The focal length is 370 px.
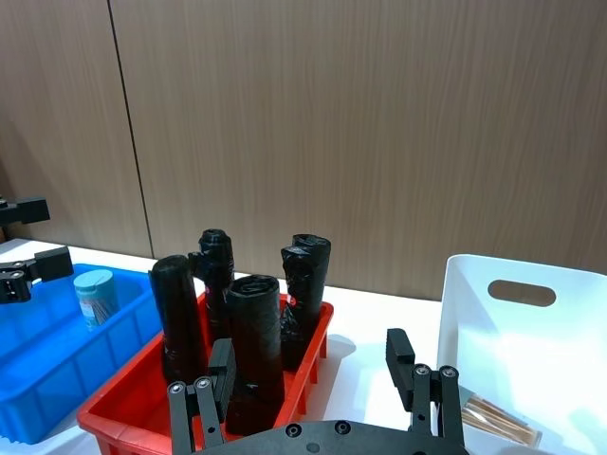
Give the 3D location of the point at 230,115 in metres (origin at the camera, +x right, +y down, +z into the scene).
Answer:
(-0.115, -0.183, 0.605)

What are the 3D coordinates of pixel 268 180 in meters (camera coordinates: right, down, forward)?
(-0.055, -0.079, 0.625)

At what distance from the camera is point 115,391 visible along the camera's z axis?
1.139 ft

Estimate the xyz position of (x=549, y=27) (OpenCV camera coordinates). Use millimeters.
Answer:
(295, -240, 441)

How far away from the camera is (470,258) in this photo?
49.7 centimetres

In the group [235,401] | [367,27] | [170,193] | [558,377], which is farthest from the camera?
[170,193]

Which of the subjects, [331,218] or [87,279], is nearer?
[87,279]

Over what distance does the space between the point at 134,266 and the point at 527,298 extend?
695mm

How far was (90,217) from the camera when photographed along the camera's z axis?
2.549 ft

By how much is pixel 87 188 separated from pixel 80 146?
8.4 centimetres

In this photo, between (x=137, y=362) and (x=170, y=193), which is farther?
(x=170, y=193)

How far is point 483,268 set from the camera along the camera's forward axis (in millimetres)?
497

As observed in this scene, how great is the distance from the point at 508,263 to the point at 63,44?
79.8cm

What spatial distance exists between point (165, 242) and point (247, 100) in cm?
33.1

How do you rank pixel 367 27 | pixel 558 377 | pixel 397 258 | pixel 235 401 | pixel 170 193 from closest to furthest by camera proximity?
pixel 235 401, pixel 558 377, pixel 367 27, pixel 397 258, pixel 170 193

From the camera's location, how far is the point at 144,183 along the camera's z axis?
70.5cm

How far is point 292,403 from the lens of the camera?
0.330 m

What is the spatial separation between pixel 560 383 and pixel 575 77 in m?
0.370

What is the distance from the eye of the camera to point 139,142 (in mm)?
676

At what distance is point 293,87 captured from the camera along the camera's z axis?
55.9cm

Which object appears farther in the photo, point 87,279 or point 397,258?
point 397,258

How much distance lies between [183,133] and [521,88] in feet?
1.683

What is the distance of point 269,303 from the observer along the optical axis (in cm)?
32.8
